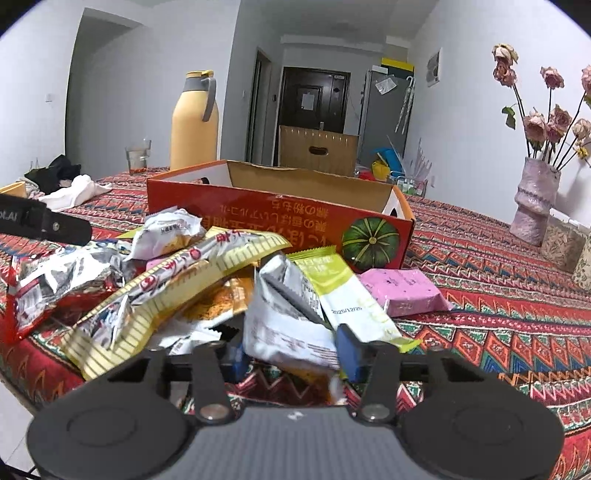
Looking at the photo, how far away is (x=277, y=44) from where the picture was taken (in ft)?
11.119

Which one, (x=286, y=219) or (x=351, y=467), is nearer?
(x=351, y=467)

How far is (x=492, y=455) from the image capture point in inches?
1.32

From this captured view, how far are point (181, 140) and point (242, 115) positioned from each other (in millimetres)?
2846

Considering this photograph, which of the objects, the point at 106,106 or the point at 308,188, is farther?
the point at 106,106

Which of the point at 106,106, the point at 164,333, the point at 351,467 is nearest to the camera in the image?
the point at 351,467

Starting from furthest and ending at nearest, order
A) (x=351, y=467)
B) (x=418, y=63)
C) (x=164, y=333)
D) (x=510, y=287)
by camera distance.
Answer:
1. (x=418, y=63)
2. (x=510, y=287)
3. (x=164, y=333)
4. (x=351, y=467)

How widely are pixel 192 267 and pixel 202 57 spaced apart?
3190 mm

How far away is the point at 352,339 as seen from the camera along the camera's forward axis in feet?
0.351

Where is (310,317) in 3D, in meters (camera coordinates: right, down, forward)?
(0.008, 0.028, 0.149)

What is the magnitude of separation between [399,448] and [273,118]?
4.975 m

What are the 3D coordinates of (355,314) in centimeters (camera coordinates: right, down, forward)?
(4.1, 3.4, 18.8)

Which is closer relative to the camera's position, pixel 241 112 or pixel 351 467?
pixel 351 467

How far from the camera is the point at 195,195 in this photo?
0.967 ft

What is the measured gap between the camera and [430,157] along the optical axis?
1.896 m

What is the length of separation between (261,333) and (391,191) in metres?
0.403

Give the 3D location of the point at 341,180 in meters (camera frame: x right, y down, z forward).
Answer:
(0.077, -0.150, 0.461)

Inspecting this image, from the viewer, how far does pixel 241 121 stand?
3018 mm

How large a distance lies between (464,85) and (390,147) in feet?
5.251

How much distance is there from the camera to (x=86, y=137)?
2.690 meters

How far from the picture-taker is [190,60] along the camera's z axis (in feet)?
7.280

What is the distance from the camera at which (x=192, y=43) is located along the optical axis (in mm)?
2115

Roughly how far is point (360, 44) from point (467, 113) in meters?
3.403
